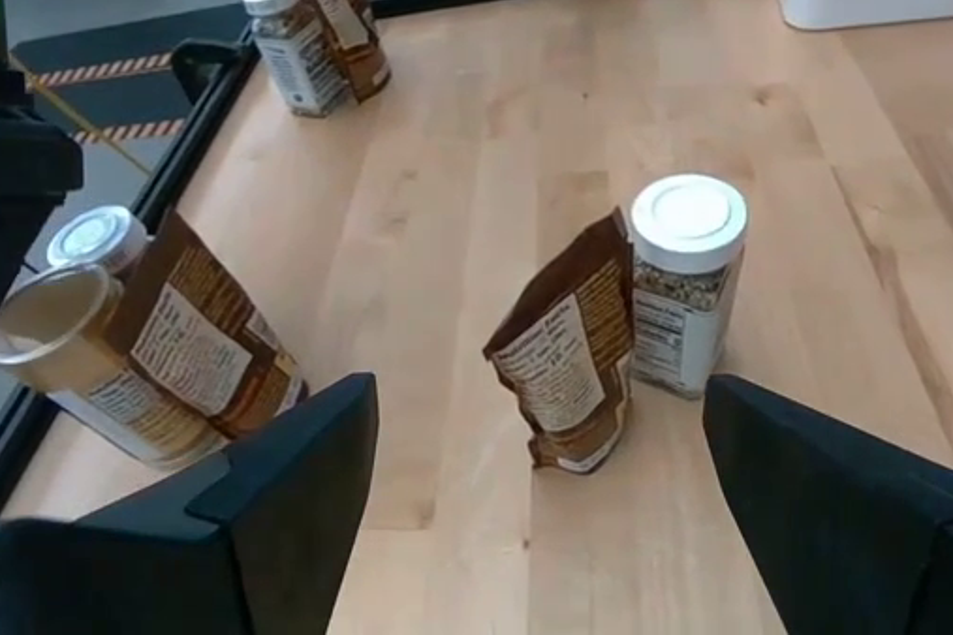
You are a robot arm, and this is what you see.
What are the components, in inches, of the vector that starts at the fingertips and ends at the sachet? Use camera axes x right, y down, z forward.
(0.8, 0.1, 5.1)
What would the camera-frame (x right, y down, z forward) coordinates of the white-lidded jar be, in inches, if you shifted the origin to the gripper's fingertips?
(2.8, -1.0, 5.3)
